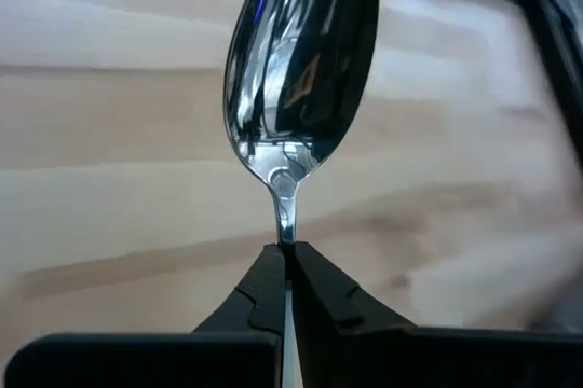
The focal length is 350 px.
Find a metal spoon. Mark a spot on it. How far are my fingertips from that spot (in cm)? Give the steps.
Where the fingertips would meet: at (281, 258), depth ≈ 11.0 cm
Metal spoon: at (302, 39), depth ≈ 9.9 cm
Ahead = object depth − fingertip depth = 9.9 − 11.0 = -1.1 cm
Right of the fingertips ≈ 0.5 cm
Down from the fingertips ≈ -6.4 cm
Straight-line distance = √(ahead² + right² + down²) = √((-1.1)² + 0.5² + (-6.4)²) = 6.5 cm
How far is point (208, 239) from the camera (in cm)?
18.3
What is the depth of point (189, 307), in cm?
17.1
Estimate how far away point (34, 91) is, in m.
0.161
